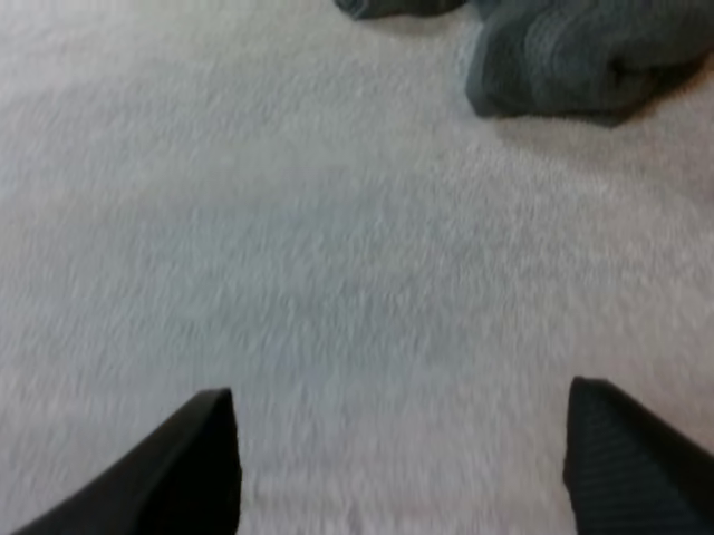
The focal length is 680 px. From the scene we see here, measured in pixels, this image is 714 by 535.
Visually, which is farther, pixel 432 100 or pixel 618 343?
pixel 432 100

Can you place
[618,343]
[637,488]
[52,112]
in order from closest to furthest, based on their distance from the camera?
[637,488] < [618,343] < [52,112]

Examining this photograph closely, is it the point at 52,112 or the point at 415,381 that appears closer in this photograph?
the point at 415,381

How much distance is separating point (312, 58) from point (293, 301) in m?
0.187

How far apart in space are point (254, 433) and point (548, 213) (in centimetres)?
20.3

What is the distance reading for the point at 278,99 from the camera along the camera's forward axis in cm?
47.7

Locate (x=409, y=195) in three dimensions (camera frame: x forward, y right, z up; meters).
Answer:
(0.409, 0.027, 0.050)

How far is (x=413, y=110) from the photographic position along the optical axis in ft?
1.425

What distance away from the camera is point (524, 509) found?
1.040 feet

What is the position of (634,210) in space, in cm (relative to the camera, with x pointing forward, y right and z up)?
(35.9, 14.1, 3.6)

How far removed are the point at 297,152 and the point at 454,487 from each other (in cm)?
23.9

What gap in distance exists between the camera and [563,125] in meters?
0.394

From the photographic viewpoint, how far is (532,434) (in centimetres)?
32.9

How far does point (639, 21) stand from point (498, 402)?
198 mm

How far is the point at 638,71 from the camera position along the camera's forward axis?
13.36 inches

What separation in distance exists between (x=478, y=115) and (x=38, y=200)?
332mm

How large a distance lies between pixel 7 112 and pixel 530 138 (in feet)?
1.429

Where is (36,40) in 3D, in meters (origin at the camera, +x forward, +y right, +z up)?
(0.599, -0.288, 0.208)

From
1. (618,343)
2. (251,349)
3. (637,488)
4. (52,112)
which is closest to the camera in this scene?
(637,488)

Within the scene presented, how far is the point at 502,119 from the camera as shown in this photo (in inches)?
16.13

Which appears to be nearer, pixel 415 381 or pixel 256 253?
pixel 415 381

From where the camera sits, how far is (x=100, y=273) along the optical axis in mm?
465

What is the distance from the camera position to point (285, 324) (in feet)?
1.314
